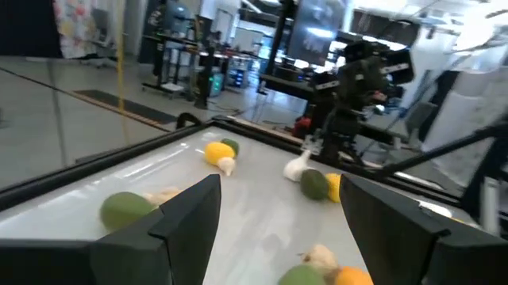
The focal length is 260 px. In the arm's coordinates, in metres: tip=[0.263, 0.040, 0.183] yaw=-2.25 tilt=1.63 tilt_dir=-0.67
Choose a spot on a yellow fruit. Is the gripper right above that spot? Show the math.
Yellow fruit: pixel (219, 150)
Spot straight below the gripper: below the picture
Error right in the picture: about -0.056 m
Error up in the picture: about 0.413 m
Picture right, in the arm's axes = (cos(yaw), sin(yaw)) = (cos(-2.25), sin(-2.25)) = (-0.628, -0.778)
Picture up, in the arm's axes = (-sin(yaw), cos(yaw)) = (0.778, -0.628)
Move = error right * picture right + error up * picture up = -0.056 * (-0.628, -0.778) + 0.413 * (0.778, -0.628) = (0.356, -0.216) m
Goal = tip + move = (0.263, 0.040) + (0.356, -0.216) = (0.619, -0.176) m
Distance to move = sqrt(0.356^2 + (-0.216)^2) = 0.416 m
Lined up (within 0.02 m)? 0.416 >= 0.02, so no
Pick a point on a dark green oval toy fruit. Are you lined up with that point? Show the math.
Dark green oval toy fruit: pixel (313, 180)
Spot straight below the gripper: below the picture
Error right in the picture: about 0.138 m
Error up in the picture: about 0.365 m
Picture right, in the arm's axes = (cos(yaw), sin(yaw)) = (cos(-2.25), sin(-2.25)) = (-0.628, -0.778)
Picture up, in the arm's axes = (-sin(yaw), cos(yaw)) = (0.778, -0.628)
Move = error right * picture right + error up * picture up = 0.138 * (-0.628, -0.778) + 0.365 * (0.778, -0.628) = (0.197, -0.337) m
Goal = tip + move = (0.263, 0.040) + (0.197, -0.337) = (0.460, -0.297) m
Distance to move = sqrt(0.197^2 + (-0.337)^2) = 0.390 m
Lined up (within 0.02 m)? 0.390 >= 0.02, so no
